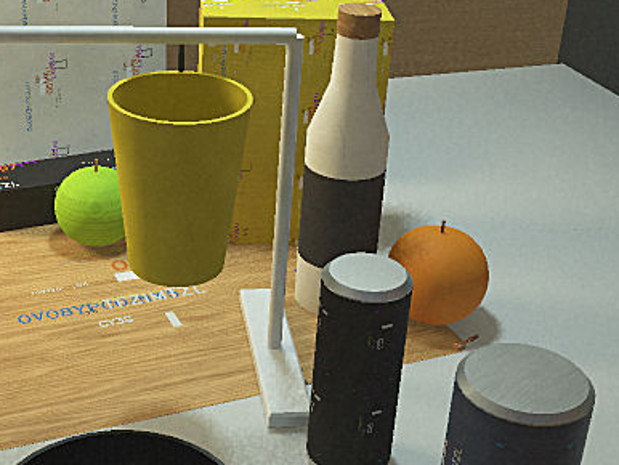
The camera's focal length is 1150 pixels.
distance camera to the spot at pixel [286, 34] (mm): 703
camera depth of the can located at [512, 456] (mm): 609
the spot at pixel [222, 438] z distance from camera (mm): 736
est. distance the spot at pixel [58, 185] to the can located at [512, 456] (mm): 499
depth to the spot at pixel [58, 185] (mm): 961
the spot at pixel [605, 400] depth (mm): 808
